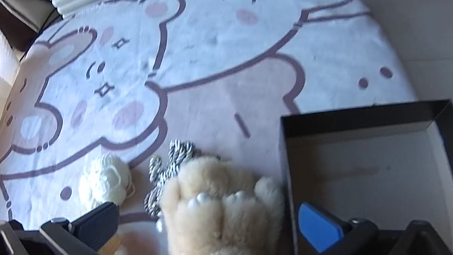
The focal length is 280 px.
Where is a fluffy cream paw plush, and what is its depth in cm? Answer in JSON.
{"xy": [223, 218], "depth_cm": 21.9}
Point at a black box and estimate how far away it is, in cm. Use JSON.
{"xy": [390, 165], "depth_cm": 26.4}
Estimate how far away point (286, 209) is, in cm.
25.9
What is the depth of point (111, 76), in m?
0.422
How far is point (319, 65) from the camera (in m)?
0.345
